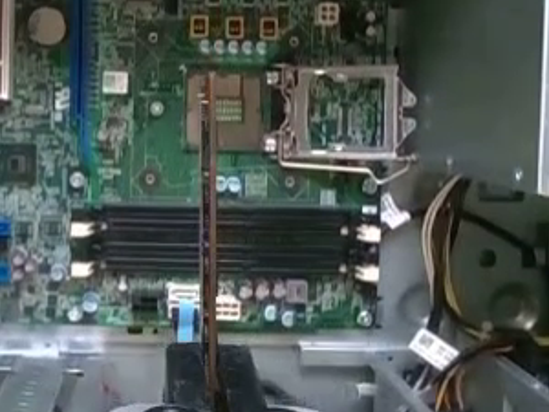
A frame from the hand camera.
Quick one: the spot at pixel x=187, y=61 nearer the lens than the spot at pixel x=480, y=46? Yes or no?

No.

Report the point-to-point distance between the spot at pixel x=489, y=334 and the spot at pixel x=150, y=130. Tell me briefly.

Around 203 mm, point to point.

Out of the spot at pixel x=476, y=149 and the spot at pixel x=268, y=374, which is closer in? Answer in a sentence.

It looks like the spot at pixel x=476, y=149 is nearer.

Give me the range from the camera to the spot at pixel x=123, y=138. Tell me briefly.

Close to 379 mm.

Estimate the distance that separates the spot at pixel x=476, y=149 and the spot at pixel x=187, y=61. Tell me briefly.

Best guess: 154 mm.

